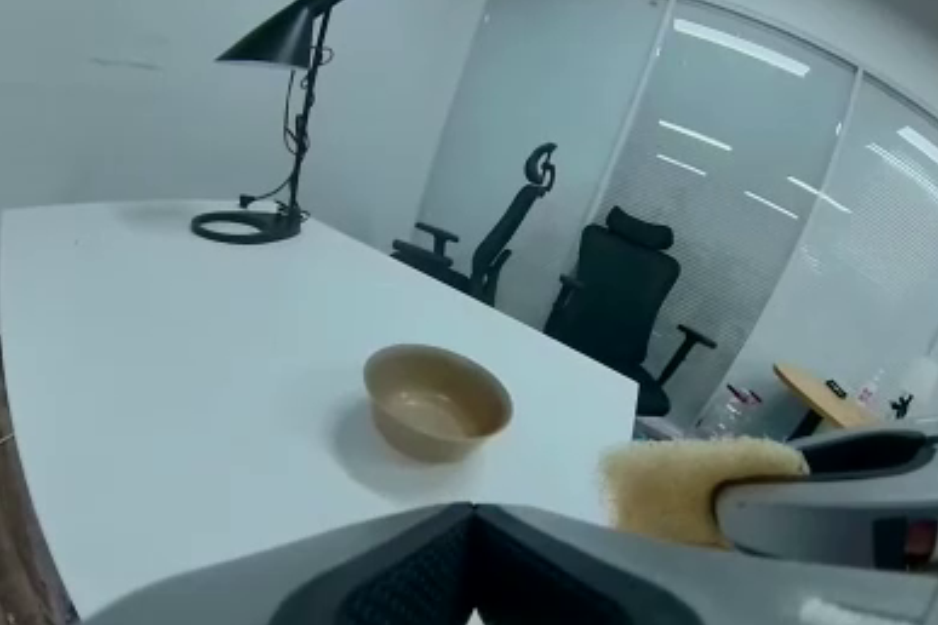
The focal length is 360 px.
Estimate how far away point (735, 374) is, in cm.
170.1
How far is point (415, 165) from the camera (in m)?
2.232
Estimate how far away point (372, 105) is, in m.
1.769
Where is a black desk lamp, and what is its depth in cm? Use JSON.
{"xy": [284, 32], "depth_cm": 43.9}
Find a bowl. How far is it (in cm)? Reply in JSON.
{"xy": [439, 400], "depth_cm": 30.3}
